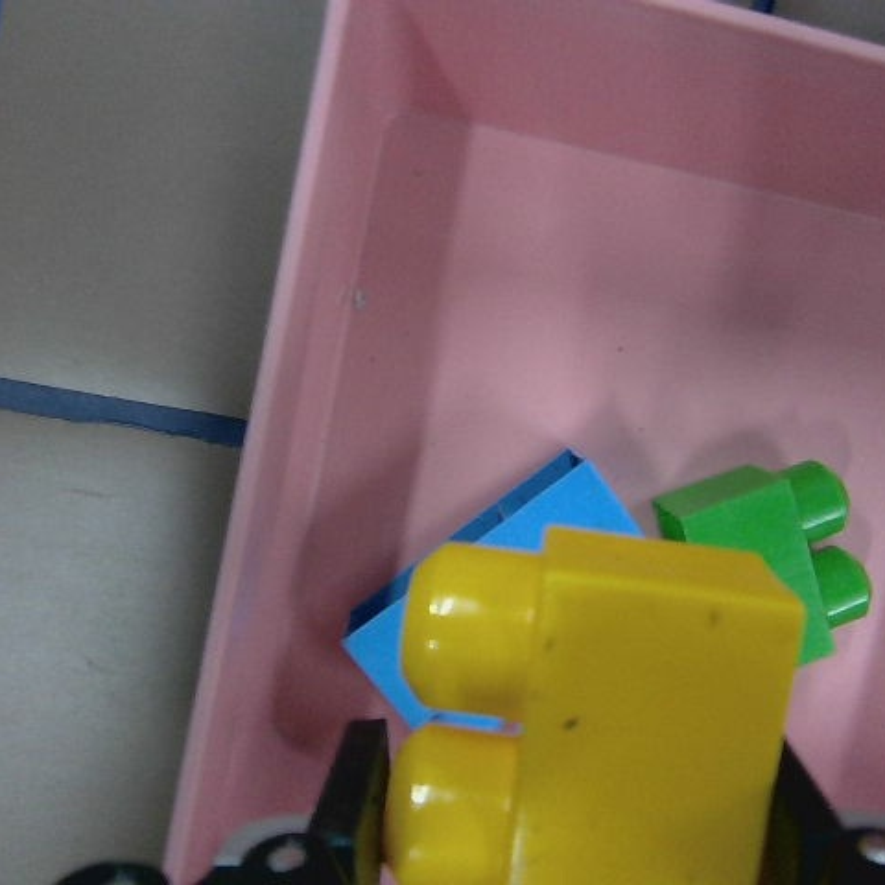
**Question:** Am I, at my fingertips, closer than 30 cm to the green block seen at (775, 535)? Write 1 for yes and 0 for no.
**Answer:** 1

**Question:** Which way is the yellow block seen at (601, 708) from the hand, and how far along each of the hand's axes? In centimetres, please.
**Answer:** 0 to the right, 2 up, 4 back

